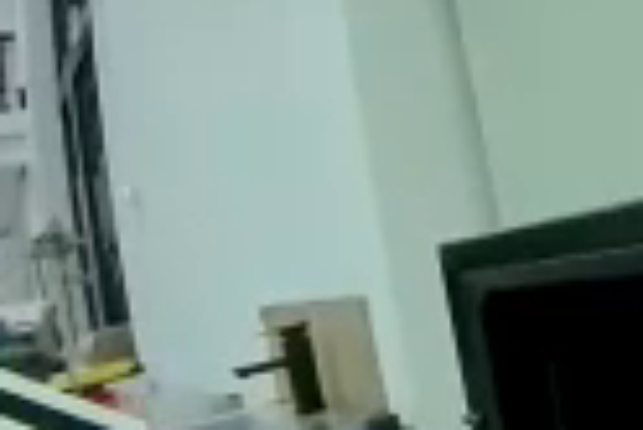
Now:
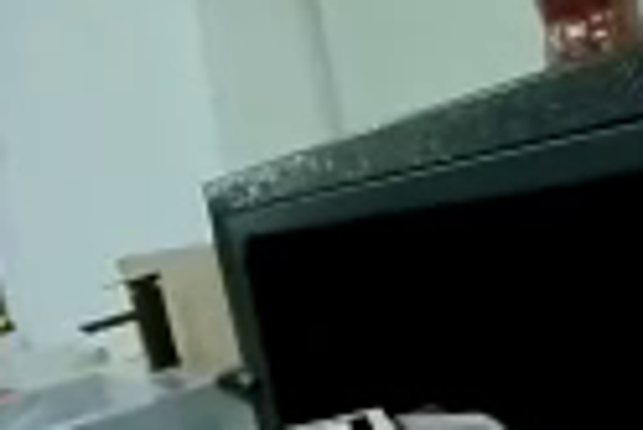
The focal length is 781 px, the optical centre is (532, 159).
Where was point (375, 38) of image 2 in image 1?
[525, 103]
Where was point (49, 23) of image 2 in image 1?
[196, 82]
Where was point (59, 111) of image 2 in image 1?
[204, 166]
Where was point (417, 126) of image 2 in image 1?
out of view
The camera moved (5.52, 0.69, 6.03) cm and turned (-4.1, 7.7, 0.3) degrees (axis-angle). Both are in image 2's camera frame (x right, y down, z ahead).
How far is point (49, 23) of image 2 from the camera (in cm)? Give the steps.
In image 1: (196, 82)
Lens distortion: too large to triangulate
Depth ≈ 176.9 cm
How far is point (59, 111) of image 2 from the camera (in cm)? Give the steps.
In image 1: (204, 166)
Lens distortion: too large to triangulate
Depth ≈ 178.5 cm
